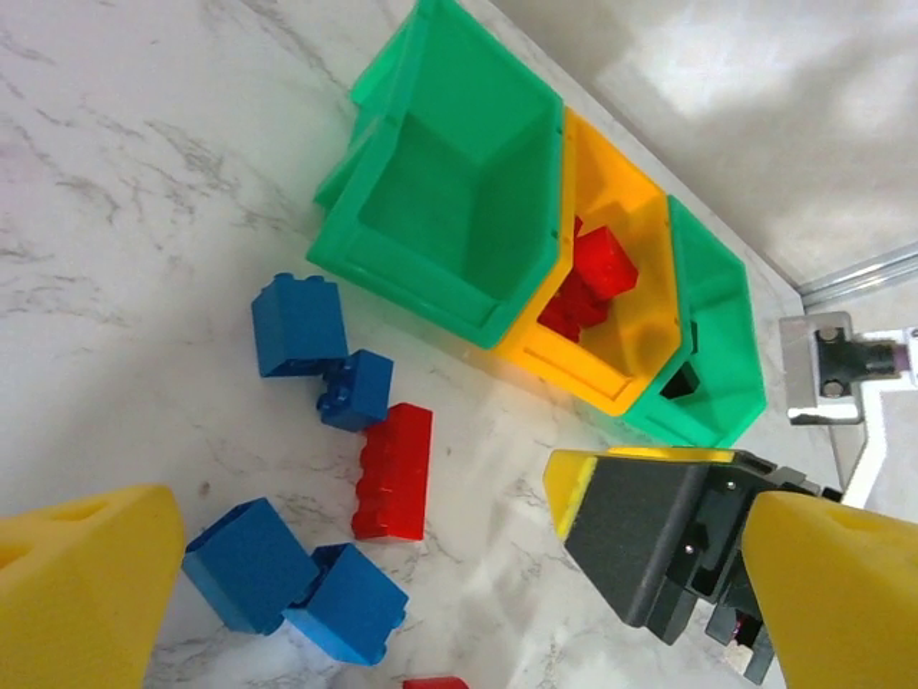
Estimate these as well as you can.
Question: Judging by the camera image, is 'the gripper is not to the right of the blue brick at 247,563' false or true?
A) false
B) true
Answer: A)

Question: To slide the blue brick at 247,563 to the nearest side edge of the photo, which way should it move, left or right?
A) left
B) right
Answer: A)

